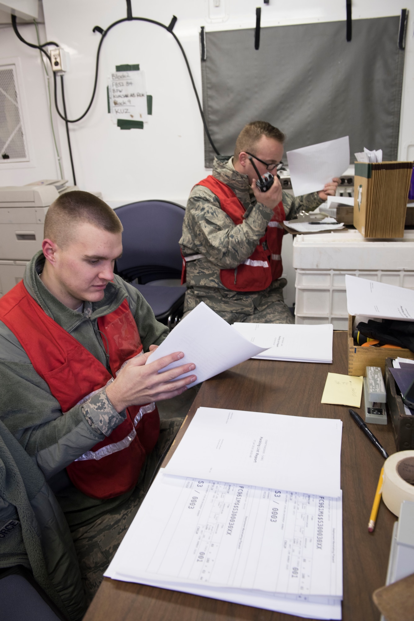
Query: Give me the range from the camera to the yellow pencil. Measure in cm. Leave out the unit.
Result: 71.3
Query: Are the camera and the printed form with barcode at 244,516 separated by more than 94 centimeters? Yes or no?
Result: no
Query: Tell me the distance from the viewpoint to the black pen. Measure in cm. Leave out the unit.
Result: 84.2
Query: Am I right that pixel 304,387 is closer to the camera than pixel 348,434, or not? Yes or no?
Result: no
